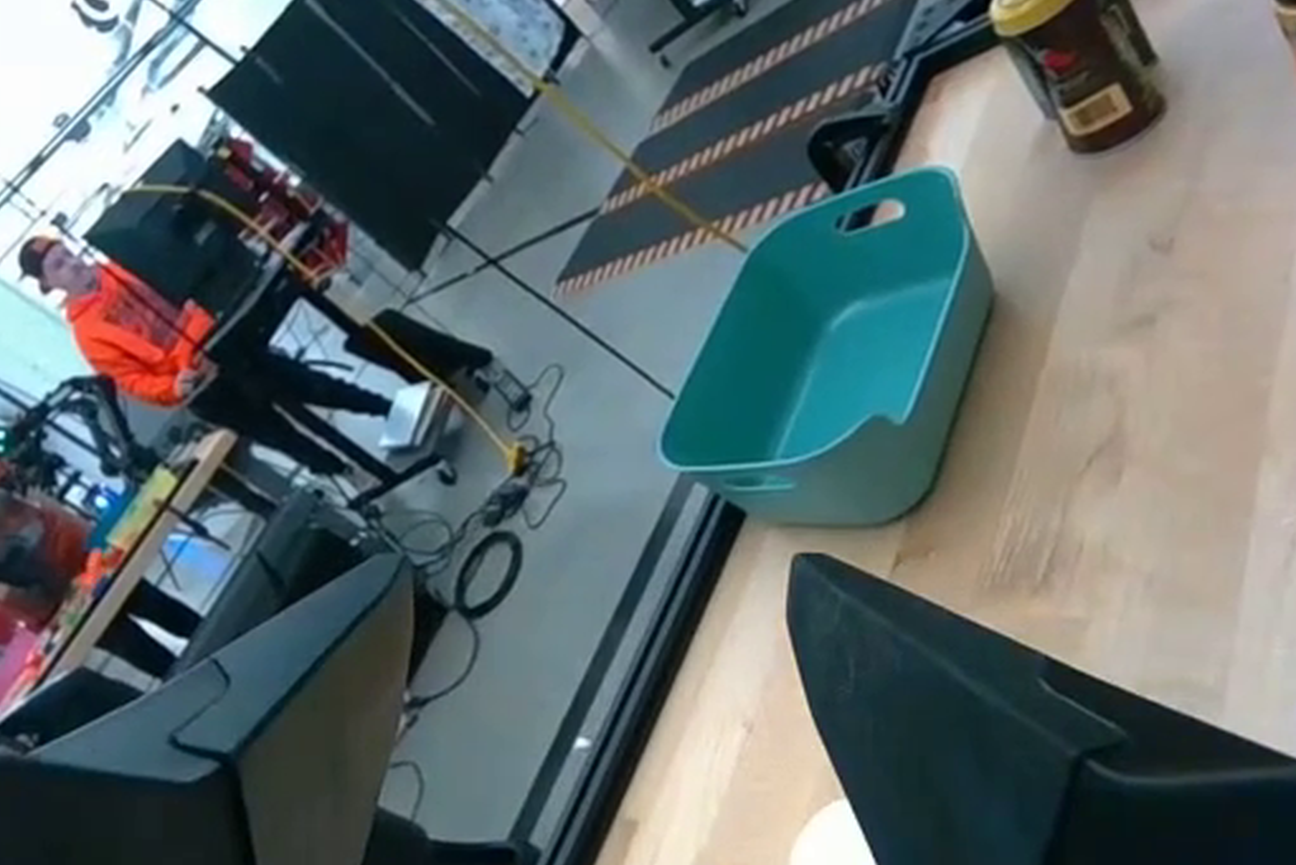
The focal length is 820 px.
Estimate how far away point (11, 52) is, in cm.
324.6
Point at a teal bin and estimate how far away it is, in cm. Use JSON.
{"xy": [830, 353], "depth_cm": 54.8}
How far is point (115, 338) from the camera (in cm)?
284.9
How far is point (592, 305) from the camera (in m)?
3.164
